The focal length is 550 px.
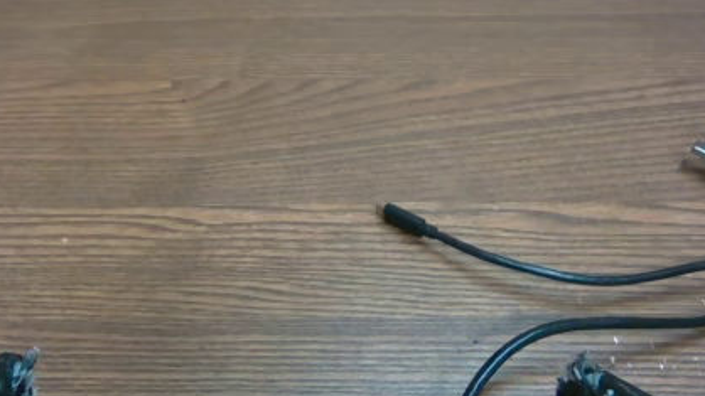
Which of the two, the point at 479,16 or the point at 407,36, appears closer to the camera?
the point at 407,36

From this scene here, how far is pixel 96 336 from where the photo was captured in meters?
0.242

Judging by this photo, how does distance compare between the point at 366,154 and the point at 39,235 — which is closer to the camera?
the point at 39,235

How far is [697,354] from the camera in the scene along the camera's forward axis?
25.6 centimetres

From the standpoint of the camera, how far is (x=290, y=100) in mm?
371

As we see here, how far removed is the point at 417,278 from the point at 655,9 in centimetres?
36.5

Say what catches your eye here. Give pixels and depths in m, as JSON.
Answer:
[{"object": "small plug", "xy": [403, 219], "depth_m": 0.293}]

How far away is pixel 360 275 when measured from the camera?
27.4 cm

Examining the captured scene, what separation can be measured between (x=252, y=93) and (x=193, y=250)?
0.138 m

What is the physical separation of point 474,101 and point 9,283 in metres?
0.300

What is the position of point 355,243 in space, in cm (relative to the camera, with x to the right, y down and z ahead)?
(0.1, 2.4, 28.9)

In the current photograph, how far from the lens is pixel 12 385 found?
0.273 feet

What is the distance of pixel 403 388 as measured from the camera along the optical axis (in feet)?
0.773

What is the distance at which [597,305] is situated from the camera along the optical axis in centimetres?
27.1

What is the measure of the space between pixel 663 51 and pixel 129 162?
0.399 metres

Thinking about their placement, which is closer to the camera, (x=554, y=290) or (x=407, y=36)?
(x=554, y=290)

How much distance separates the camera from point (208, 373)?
234 mm

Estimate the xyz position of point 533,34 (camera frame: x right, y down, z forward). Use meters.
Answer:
(0.142, -0.129, 0.445)
